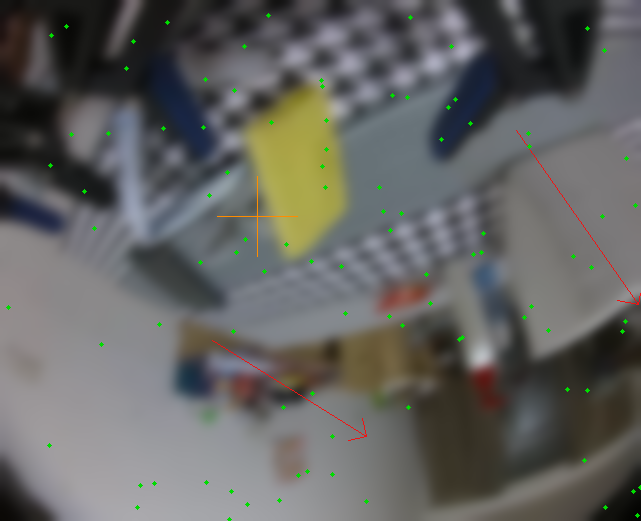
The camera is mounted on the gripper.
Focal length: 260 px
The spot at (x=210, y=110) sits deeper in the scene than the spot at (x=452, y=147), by 2.2 inches.
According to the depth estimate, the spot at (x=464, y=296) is 11.1 inches from the camera.
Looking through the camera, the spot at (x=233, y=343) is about 30.0 inches away.
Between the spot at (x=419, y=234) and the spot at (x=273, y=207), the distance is 7.0 inches.
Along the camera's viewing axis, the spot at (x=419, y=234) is 10.6 inches out.
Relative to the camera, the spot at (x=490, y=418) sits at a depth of 95.5 inches.
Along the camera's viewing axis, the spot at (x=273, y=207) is 6.1 inches out.
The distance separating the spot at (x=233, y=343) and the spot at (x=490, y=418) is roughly 139.0 inches.
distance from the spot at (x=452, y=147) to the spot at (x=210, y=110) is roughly 5.9 inches
